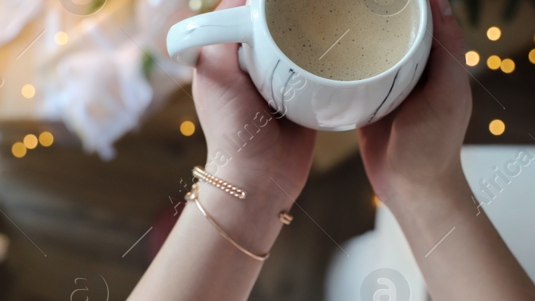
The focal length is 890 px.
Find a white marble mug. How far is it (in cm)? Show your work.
Location: (288, 73)
Opposite edges: (167, 35), (426, 59)
Size in the image = √((426 − 167)² + (59 − 35)²) = 260 px
Physical size ≈ 11.7 cm
Depth = focal length × physical size ÷ size in the image = 890 × 11.7 ÷ 260 = 40.0 cm
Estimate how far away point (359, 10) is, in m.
0.41
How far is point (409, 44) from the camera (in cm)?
40.2
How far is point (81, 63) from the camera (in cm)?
74.3
